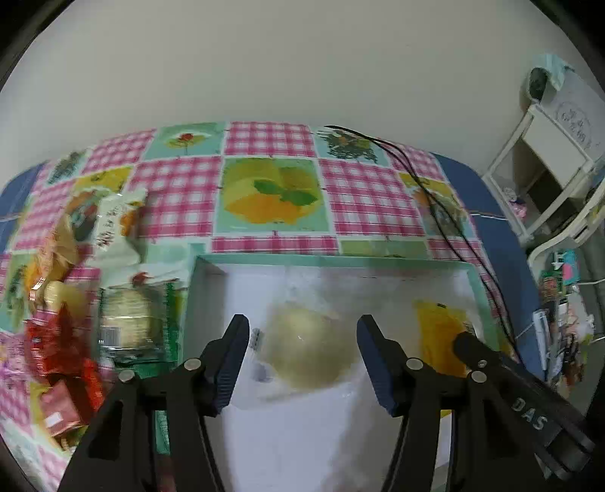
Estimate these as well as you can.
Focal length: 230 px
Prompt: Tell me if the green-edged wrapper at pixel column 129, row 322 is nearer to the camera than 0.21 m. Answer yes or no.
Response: Yes.

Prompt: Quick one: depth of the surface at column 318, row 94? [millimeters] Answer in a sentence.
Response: The depth of the surface at column 318, row 94 is 296 mm.

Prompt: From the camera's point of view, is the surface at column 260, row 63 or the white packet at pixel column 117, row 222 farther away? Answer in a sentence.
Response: Of the white packet at pixel column 117, row 222 and the surface at column 260, row 63, the camera is farther from the surface at column 260, row 63.

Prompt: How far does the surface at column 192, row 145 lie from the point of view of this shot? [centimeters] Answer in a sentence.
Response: Seen from the camera, the surface at column 192, row 145 lies at a depth of 26.7 cm.

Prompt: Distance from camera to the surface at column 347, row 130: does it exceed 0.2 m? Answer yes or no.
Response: Yes.

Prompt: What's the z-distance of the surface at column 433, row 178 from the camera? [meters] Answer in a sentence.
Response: The surface at column 433, row 178 sits 0.336 m from the camera.

